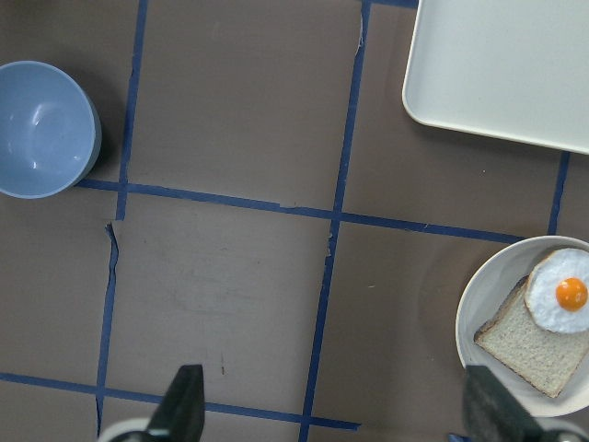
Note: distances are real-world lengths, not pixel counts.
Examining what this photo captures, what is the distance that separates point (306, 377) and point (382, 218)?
7.92 inches

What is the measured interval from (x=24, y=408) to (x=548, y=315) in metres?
0.60

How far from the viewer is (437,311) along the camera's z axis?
19.07 inches

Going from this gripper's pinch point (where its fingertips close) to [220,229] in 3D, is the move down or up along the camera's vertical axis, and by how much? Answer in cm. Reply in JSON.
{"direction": "up", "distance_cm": 5.0}

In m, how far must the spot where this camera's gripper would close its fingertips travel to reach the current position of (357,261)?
0.33

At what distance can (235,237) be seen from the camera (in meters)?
0.48

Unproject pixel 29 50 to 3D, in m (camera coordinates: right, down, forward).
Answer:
(-0.294, -0.190, 0.468)

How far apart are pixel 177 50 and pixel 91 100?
11.0 cm

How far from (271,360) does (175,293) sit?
0.441 ft

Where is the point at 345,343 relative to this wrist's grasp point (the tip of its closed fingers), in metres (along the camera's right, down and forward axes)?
(0.043, 0.080, 0.327)

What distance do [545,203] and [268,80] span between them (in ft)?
1.10

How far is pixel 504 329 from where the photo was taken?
465 mm

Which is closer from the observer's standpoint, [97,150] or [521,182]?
[97,150]

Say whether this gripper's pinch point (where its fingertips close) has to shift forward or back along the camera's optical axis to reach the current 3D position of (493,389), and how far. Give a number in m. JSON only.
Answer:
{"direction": "back", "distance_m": 0.034}

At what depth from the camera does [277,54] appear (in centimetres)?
46.6

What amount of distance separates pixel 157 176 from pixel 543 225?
1.425 feet

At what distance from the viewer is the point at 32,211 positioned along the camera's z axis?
0.48 meters

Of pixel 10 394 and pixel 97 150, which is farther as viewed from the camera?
pixel 10 394

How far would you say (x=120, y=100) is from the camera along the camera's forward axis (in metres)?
0.47

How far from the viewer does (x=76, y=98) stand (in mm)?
450

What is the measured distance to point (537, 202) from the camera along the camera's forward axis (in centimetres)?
47.5

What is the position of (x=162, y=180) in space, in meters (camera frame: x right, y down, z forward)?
(-0.150, -0.047, 0.477)

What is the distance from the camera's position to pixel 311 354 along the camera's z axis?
48.9 cm

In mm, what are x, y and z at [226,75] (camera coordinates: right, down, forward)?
(-77, -162, 468)
